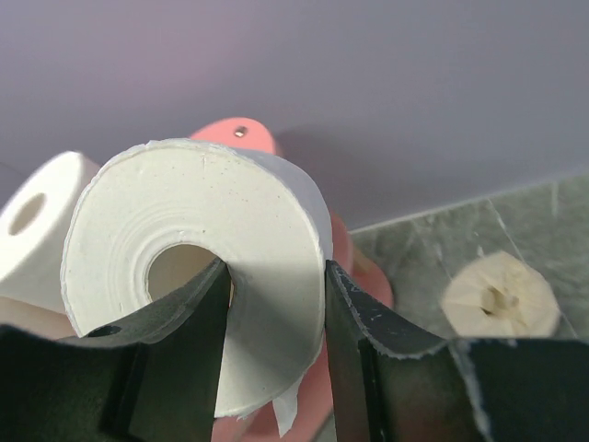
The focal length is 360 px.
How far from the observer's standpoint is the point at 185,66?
39.6 cm

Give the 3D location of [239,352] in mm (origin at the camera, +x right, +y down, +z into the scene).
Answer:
(-21, 50, 139)

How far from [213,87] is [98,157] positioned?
0.21 meters

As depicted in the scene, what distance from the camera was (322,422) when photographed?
20.06 inches

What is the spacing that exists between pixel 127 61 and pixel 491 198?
548 millimetres

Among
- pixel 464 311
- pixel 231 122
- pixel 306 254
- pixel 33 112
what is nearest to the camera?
pixel 306 254

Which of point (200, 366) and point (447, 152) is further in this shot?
point (447, 152)

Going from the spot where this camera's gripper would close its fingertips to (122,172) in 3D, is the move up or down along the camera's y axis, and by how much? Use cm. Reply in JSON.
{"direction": "up", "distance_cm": 3.6}

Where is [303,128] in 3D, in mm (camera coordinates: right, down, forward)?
(13, -124, 472)

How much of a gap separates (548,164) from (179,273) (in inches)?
22.31

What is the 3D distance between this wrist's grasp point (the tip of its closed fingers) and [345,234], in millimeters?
302

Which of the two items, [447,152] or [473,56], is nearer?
[473,56]

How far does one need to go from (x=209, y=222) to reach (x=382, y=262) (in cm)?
51.7

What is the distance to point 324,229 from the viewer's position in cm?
14.6

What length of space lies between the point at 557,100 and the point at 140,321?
1.693ft

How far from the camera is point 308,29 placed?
0.36 meters

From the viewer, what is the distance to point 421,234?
603mm

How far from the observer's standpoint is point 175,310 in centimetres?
8.9

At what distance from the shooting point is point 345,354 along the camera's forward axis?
0.07 meters

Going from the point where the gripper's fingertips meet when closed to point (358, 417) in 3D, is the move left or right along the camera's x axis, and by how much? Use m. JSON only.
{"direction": "right", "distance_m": 0.018}

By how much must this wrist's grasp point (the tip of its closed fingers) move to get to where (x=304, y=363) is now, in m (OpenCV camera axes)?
(0.010, 0.036, -0.012)

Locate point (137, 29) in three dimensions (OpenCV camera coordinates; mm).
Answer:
(-159, -197, 364)

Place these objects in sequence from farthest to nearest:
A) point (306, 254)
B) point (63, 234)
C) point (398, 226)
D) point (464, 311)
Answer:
point (398, 226)
point (464, 311)
point (63, 234)
point (306, 254)

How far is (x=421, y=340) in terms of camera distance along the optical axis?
6.9cm

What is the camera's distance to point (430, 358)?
0.04m

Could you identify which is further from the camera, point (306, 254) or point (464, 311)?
point (464, 311)

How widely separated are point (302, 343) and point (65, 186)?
201 mm
